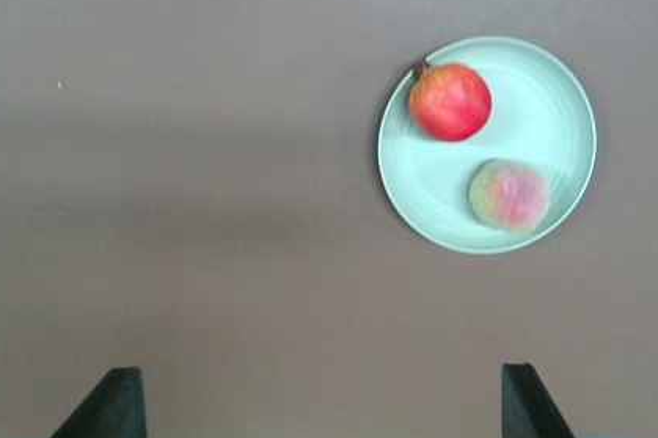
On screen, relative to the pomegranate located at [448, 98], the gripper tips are lower.
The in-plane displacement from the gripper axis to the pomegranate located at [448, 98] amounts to 9.4 centimeters to the right and 6.5 centimeters up.
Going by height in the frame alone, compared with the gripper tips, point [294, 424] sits lower.
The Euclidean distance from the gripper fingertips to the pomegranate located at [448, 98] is 42.8 centimeters.
